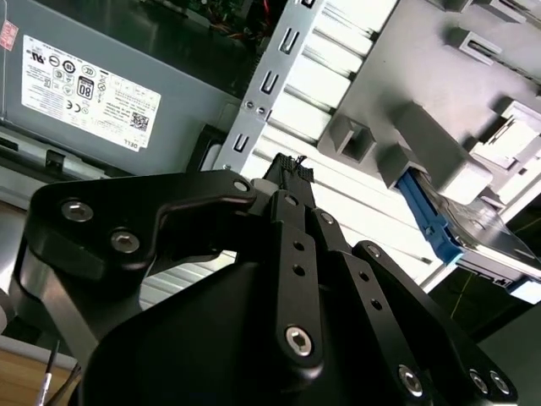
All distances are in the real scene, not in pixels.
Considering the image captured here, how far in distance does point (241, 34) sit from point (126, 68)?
0.474ft

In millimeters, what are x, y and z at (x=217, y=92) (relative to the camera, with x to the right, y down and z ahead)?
(-29, -62, 189)

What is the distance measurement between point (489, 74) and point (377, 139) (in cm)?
11.6

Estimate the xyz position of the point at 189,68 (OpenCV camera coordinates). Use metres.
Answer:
(-0.046, -0.077, 0.192)

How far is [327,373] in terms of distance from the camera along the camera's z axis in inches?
2.66

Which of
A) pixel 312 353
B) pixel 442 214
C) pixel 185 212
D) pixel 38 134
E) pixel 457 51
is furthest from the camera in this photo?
pixel 457 51

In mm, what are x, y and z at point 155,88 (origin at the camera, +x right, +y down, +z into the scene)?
(-65, -65, 190)

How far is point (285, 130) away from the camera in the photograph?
1.193 ft

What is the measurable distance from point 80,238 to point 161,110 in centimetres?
14.6

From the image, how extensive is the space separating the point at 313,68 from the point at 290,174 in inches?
8.41

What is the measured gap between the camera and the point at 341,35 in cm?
30.9

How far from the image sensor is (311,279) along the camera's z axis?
0.273ft

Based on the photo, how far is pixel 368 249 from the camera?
0.393 ft

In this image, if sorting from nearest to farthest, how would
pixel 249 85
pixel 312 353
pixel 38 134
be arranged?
pixel 312 353 → pixel 249 85 → pixel 38 134

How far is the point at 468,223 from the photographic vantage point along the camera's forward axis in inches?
10.77

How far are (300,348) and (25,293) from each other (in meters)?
0.064

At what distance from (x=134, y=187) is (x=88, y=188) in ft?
0.038

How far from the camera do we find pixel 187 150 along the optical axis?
0.210m

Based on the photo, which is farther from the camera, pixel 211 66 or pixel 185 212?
pixel 211 66

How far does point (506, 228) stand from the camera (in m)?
0.302

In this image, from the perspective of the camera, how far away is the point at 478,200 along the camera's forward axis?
1.101 ft

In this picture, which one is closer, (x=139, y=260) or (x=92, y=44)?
(x=139, y=260)

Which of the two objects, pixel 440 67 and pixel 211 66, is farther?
pixel 440 67
